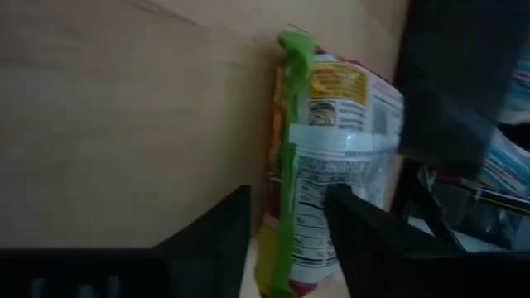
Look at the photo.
### If the picture stays fixed, which way must the frame move to put the barcode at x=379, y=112 in the centre, right or left?
right

### To centre the barcode by extending the frame, which side should I extend, left or right?
right

